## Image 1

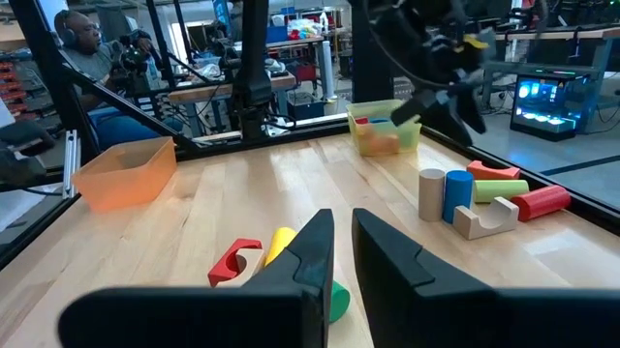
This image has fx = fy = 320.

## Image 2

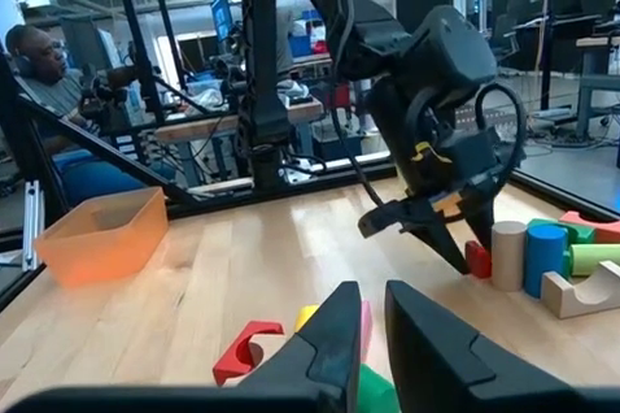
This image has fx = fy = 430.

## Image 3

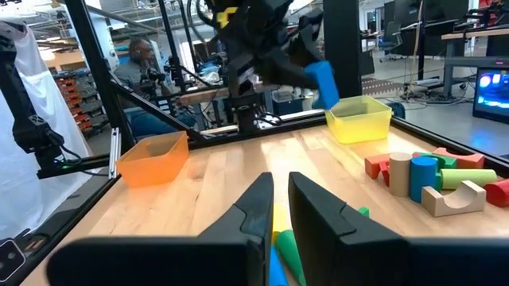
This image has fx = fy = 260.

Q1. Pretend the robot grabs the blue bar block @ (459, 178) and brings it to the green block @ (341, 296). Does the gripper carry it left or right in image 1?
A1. left

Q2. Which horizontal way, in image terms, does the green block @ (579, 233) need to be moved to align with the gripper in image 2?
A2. left

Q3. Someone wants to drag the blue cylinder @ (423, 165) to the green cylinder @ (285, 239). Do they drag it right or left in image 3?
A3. left

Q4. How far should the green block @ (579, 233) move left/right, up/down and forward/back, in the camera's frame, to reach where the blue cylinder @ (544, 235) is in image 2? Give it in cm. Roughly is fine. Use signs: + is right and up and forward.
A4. (-6, 0, -6)

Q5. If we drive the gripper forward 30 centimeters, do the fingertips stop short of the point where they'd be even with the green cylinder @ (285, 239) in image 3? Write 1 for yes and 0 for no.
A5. 0

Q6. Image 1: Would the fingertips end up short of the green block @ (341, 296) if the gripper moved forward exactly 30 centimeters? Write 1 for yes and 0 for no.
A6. 0

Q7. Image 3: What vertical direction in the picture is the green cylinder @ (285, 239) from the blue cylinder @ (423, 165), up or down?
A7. down

